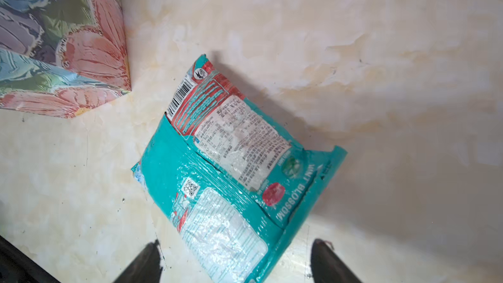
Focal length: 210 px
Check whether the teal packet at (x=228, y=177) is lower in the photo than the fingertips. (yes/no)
No.
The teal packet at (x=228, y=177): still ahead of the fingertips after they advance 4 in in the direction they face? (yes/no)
No.
